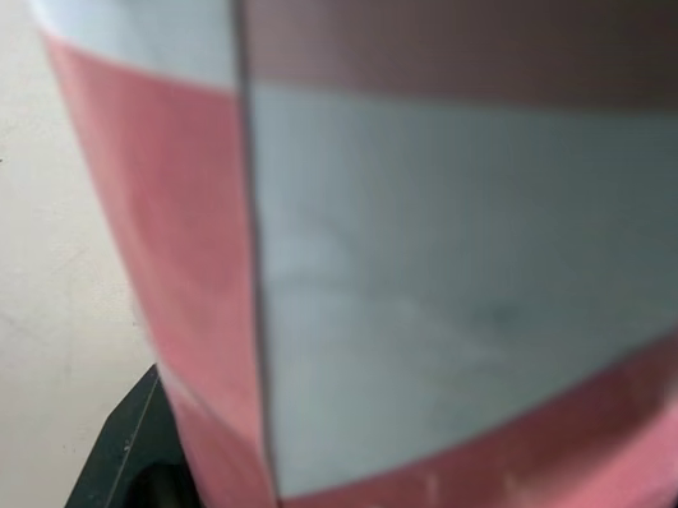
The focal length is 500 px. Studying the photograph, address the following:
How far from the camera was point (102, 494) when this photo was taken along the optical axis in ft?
0.204

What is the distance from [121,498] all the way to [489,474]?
57 mm

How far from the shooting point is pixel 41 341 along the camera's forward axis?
10.9 cm

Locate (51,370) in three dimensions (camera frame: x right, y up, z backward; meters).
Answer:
(-0.062, -0.025, -0.107)

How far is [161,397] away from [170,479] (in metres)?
0.014

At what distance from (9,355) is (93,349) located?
0.018 m

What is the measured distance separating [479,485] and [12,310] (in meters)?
0.104

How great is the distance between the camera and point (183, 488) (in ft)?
0.225

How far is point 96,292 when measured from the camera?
11.3 cm

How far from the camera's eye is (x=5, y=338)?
4.30 inches

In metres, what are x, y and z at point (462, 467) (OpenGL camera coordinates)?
(0.021, -0.036, -0.084)

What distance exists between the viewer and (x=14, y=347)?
109mm

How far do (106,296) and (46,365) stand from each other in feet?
0.062

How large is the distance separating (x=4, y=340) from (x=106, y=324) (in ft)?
0.073

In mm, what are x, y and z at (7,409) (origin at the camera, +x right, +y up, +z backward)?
(-70, -33, -104)

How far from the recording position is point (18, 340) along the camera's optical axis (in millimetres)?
109

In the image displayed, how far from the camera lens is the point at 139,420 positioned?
2.88 inches

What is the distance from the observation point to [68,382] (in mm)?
106
